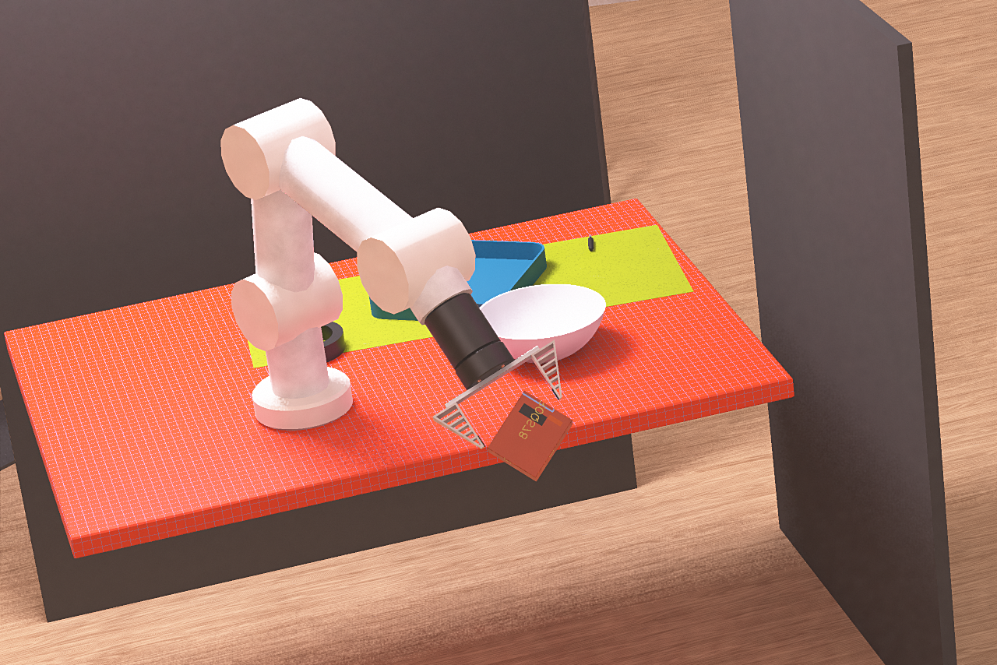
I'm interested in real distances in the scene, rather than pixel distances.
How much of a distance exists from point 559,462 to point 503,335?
2.895 ft

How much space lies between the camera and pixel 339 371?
445.0 centimetres

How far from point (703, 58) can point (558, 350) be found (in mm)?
2919

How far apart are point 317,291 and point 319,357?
9.6cm

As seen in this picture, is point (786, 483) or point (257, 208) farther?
point (786, 483)

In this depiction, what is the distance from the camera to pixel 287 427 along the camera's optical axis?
172.41 inches

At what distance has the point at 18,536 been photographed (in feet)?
18.221

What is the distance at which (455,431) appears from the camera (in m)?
4.059

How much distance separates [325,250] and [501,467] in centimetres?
48.9

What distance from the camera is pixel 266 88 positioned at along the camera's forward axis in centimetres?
502.7

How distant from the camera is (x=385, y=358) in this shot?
14.948 feet

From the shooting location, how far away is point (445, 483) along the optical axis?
535.3 centimetres

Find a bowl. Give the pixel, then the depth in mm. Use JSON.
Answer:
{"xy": [545, 318], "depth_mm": 4568}

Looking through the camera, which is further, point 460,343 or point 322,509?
point 322,509

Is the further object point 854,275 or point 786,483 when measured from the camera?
point 786,483

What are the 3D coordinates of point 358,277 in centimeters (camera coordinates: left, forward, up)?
(20.2, 482.3, 7.9)

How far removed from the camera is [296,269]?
431.0 cm

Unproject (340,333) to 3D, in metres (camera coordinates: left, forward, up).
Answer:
(0.217, 4.589, -0.002)
